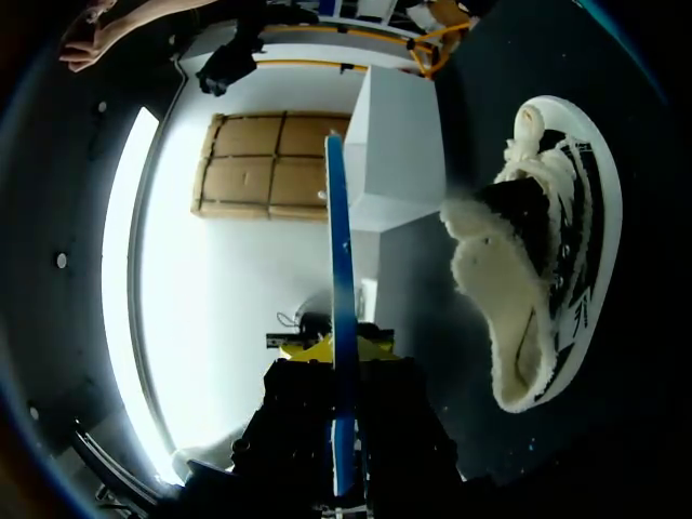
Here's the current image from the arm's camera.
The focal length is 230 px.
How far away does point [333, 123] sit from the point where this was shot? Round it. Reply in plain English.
Approximately 5 feet.
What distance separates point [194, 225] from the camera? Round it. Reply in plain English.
I'd say 5 feet.
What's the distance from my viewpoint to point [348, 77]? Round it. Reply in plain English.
The camera is 5 feet from point [348, 77].
